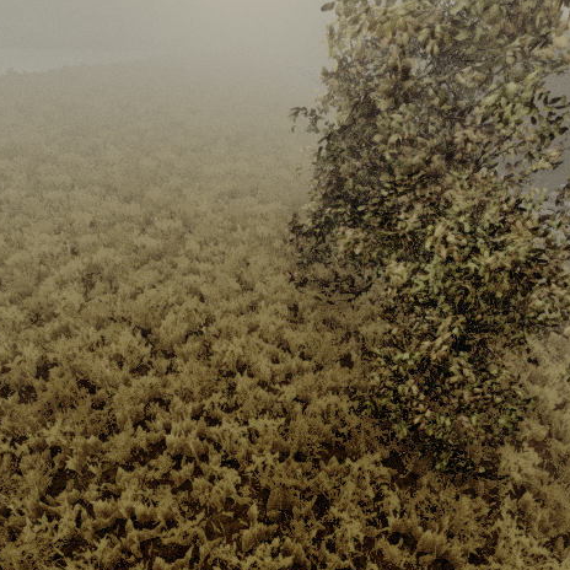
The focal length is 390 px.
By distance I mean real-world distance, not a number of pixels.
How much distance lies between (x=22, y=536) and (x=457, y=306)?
16.7ft

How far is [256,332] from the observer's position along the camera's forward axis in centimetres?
710

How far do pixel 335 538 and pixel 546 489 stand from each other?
8.86ft

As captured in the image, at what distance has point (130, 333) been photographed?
7.09m

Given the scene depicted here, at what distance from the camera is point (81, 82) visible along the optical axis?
94.5 ft

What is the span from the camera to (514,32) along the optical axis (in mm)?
4684

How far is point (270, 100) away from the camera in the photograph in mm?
31141

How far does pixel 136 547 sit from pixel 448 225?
4.55m

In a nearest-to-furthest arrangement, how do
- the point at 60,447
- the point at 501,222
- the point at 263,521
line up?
the point at 501,222
the point at 263,521
the point at 60,447

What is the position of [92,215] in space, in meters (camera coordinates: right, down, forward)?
(-5.19, -1.82, 11.47)

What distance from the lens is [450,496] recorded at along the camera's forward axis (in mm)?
4469

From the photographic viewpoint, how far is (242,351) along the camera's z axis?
6.83 m

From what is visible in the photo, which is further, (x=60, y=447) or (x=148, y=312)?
(x=148, y=312)

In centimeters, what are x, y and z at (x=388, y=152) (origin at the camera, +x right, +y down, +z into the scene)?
(142, -175, 538)

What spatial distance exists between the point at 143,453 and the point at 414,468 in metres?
3.78

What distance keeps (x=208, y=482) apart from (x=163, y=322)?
10.4 feet

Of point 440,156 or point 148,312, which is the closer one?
point 440,156

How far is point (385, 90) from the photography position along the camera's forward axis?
167 inches

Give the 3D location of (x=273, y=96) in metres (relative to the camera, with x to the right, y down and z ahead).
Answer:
(-0.73, -14.16, 31.65)

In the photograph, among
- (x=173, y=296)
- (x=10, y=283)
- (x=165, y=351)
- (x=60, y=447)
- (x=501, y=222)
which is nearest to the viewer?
(x=501, y=222)

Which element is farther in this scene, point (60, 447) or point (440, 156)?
point (60, 447)
